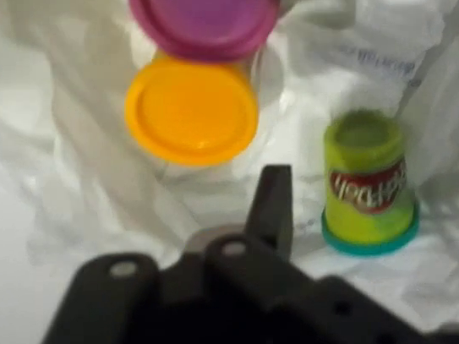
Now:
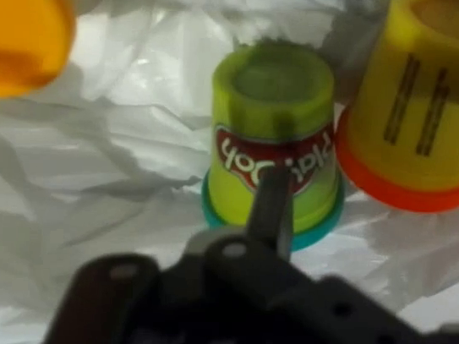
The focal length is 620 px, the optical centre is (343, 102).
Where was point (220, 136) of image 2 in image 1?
[333, 176]
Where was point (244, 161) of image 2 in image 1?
[351, 191]
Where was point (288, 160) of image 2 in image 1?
[378, 186]
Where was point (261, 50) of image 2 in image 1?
[352, 116]
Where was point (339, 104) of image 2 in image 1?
[405, 144]
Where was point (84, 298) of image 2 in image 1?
on the gripper
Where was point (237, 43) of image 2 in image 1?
[335, 116]
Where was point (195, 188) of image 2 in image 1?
[319, 225]
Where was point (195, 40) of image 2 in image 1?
[308, 119]
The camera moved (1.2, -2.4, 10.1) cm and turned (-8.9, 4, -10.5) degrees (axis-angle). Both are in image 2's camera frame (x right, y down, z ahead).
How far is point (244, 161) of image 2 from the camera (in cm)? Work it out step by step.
Same point in image 1: (351, 191)
Lens distortion: small
Corrected for the turn = (351, 191) rotated by (8.9, -4, 10.5) degrees = (301, 91)
Disparity in y = 91 - 161 = -70 px
Pixels from centre = 91 - 102 = -11 px
Depth = (focal length * move down - pixels from centre * move ahead) / disparity = (620 * (-2.4) - (-11) * 10.1) / (-70) = (-1488 - (-111.1)) / (-70) = -1376.9 / (-70) = 19.7 cm
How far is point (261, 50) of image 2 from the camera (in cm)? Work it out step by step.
Same point in image 1: (352, 116)
Lens distortion: small
Corrected for the turn = (352, 116) rotated by (8.9, -4, 10.5) degrees = (315, 17)
Disparity in x = 315 - 261 = 54 px
Pixels from centre = 315 - 343 = -28 px
Depth = (focal length * move right - pixels from centre * move ahead) / disparity = (620 * 1.2 - (-28) * 10.1) / 54 = (744 - (-282.8)) / 54 = 1026.8 / 54 = 19.0 cm
